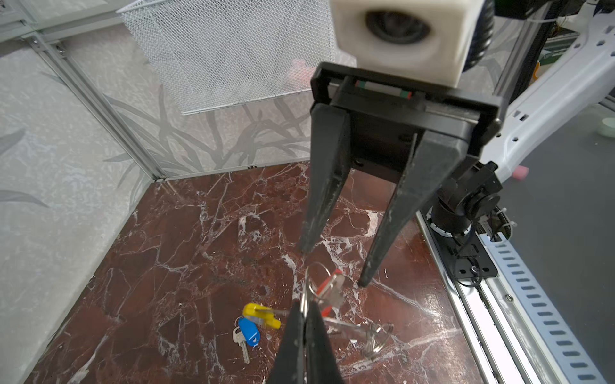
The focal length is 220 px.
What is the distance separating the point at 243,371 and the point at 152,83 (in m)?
0.620

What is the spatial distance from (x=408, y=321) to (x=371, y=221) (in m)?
0.174

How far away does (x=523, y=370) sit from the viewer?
272mm

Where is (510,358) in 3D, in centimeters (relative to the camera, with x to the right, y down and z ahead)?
(26.9, 20.6, 28.4)

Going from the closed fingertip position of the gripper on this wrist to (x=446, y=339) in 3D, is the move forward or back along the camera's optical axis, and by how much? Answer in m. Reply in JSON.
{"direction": "forward", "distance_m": 0.210}

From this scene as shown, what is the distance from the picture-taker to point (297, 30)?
434mm

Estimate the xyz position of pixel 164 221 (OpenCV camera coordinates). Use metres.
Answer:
(-0.360, 0.073, 0.545)

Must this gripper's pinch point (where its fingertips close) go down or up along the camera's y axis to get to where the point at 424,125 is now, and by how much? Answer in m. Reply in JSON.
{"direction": "up", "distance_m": 0.080}

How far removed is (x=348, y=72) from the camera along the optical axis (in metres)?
0.123

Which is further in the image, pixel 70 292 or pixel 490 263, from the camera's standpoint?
pixel 70 292

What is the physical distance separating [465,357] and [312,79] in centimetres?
37.9

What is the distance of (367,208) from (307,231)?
374mm

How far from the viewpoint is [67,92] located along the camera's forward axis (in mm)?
504

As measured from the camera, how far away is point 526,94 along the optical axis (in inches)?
11.11

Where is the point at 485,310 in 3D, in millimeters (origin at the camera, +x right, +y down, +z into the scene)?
(265, 166, 319)

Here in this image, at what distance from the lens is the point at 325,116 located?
12.0 centimetres

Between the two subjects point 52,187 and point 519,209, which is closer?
point 519,209

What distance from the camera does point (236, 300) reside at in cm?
38.9

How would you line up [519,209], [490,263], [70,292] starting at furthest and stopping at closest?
[70,292], [519,209], [490,263]

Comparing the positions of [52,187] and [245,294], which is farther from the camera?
[52,187]

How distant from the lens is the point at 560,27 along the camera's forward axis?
0.425 m

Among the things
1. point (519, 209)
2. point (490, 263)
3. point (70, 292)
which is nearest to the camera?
point (490, 263)

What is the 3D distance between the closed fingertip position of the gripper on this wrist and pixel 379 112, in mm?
98

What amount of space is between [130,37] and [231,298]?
0.561 metres

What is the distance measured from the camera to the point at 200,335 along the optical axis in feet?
1.184

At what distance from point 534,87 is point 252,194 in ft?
1.747

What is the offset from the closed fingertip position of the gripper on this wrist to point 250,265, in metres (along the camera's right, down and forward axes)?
(-0.111, 0.087, 0.333)
